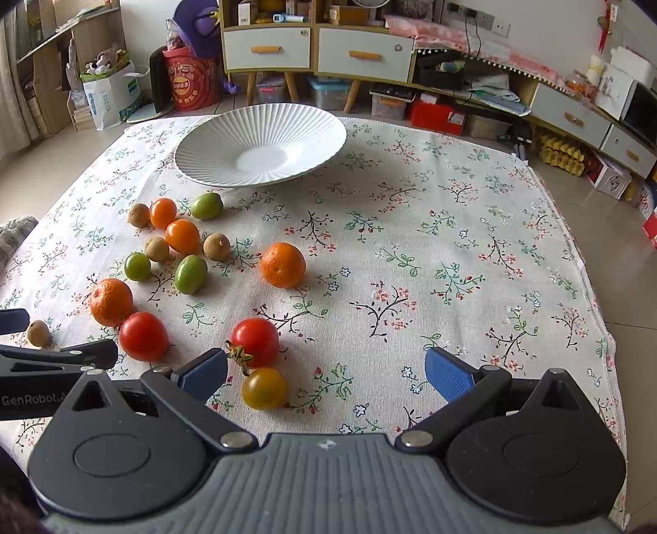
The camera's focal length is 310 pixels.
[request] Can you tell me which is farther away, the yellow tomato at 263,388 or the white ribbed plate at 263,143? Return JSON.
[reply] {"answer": "white ribbed plate"}
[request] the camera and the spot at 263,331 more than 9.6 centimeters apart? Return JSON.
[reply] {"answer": true}
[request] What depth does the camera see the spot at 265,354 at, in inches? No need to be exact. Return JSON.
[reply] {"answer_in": 8}
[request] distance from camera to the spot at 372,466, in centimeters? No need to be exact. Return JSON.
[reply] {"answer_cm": 5}
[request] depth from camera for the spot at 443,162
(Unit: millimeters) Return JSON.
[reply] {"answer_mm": 388}
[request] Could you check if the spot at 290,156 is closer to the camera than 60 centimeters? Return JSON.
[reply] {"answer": true}
